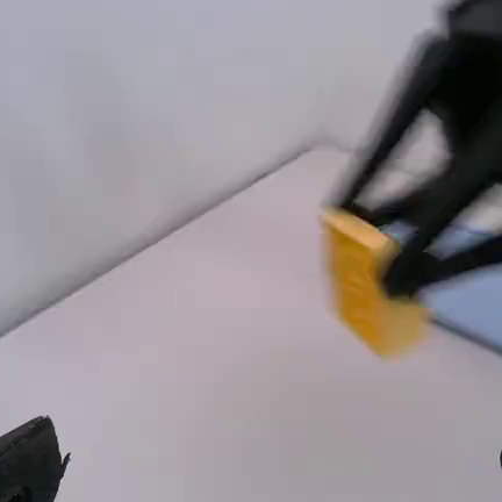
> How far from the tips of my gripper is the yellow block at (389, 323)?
Roughly 2.9 inches
